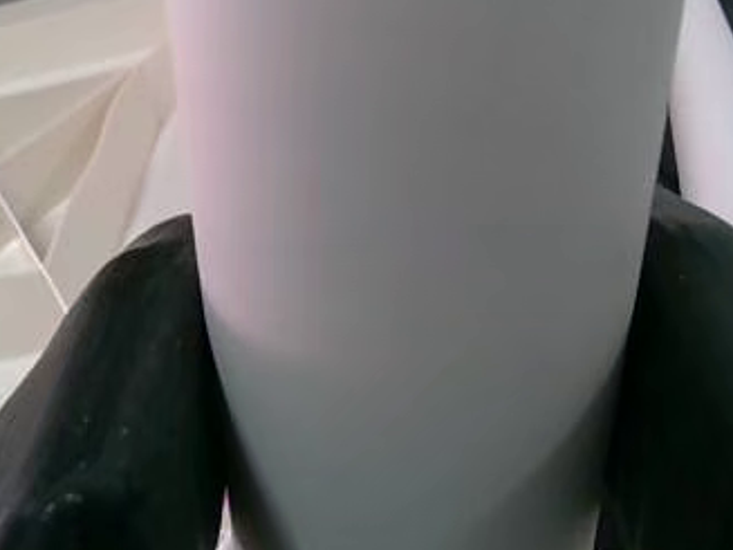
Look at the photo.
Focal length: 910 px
I'd like the distance from the camera to the point at [346, 1]. -> 2.1 inches
How far does the point at [252, 461] sit from the point at [175, 295]? -> 0.6 inches
How far is the point at [252, 461] from where the picture was taken? -> 2.9 inches
does the point at [175, 295] sit further than 4 inches away from the lens
Reply YES or NO. -> NO
